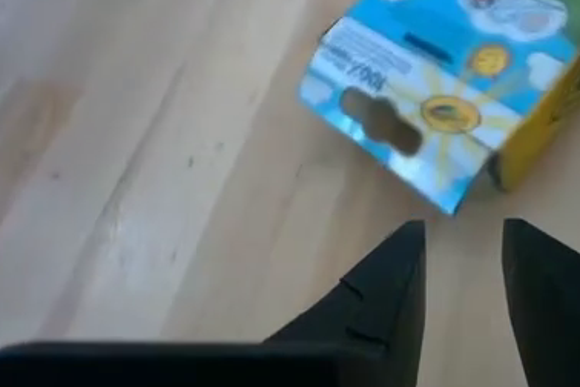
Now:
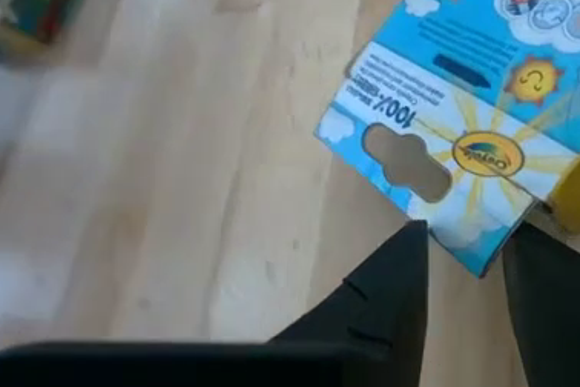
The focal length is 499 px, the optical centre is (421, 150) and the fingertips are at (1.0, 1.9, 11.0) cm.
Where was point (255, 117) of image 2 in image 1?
[205, 34]
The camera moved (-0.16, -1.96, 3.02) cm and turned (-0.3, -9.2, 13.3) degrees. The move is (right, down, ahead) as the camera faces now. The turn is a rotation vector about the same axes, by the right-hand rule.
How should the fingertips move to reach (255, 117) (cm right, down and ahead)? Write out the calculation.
Same point in image 1: (205, 34)
Lens distortion: small
Without the rotation = (205, 34) rotated by (0.3, 9.2, -13.3) degrees = (274, 79)
Disparity in y = 79 - 117 = -38 px
Pixels from centre = 79 - 150 = -71 px
Depth = (focal length · move down - pixels from centre · move ahead) / disparity = (499 · (-1.96) - (-71) · 3.02) / (-38) = (-978.04 - (-214.42)) / (-38) = -763.62 / (-38) = 20.1 cm
Right of the camera = (x - centre x) · depth / focal length = (255 - 421) · 20.1 / 499 = -6.7 cm
Down from the camera = (y - centre y) · depth / focal length = (117 - 150) · 20.1 / 499 = -1.3 cm
Offset = (right, down, depth) - fingertips = (-6.7, -1.3, 20.1) - (1.0, 1.9, 11.0) = (-7.7, -3.2, 9.1) cm
Between the fingers? no
